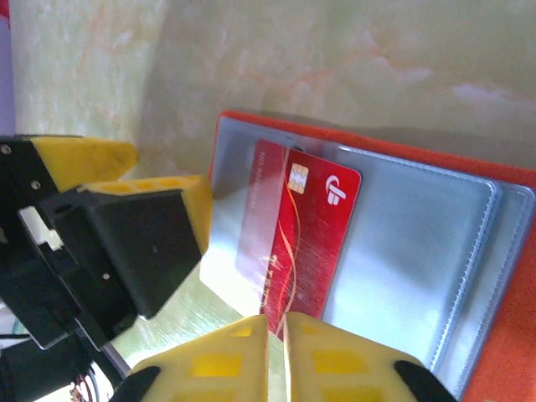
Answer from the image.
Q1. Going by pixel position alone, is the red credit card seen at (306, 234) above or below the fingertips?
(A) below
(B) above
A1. B

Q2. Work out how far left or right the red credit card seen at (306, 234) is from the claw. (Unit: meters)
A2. Right: 0.014m

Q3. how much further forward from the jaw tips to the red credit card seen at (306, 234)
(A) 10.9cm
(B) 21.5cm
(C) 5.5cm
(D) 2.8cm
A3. C

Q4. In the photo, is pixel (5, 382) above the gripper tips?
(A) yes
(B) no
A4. B

